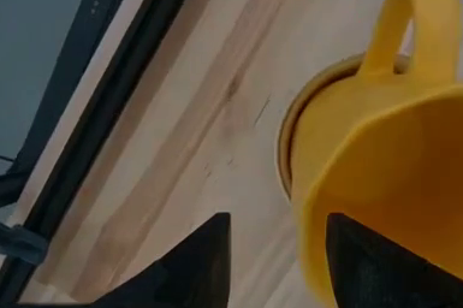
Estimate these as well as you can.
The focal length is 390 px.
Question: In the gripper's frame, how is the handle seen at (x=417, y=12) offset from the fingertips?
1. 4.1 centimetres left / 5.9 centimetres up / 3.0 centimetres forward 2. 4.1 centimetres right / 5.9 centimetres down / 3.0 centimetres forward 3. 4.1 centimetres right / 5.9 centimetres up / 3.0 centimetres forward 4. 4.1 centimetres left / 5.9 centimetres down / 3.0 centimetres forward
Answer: 3. 4.1 centimetres right / 5.9 centimetres up / 3.0 centimetres forward

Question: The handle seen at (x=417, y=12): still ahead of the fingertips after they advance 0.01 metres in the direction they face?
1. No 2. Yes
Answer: 2. Yes

